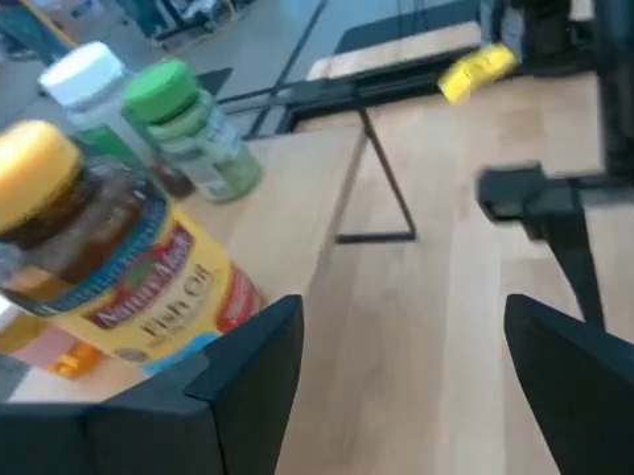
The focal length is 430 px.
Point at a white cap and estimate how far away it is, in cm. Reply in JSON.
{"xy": [81, 74], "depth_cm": 28.1}
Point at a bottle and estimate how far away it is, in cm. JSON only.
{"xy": [105, 263], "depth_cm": 15.3}
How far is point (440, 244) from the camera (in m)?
0.414
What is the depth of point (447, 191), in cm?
45.7
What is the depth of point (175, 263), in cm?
17.5
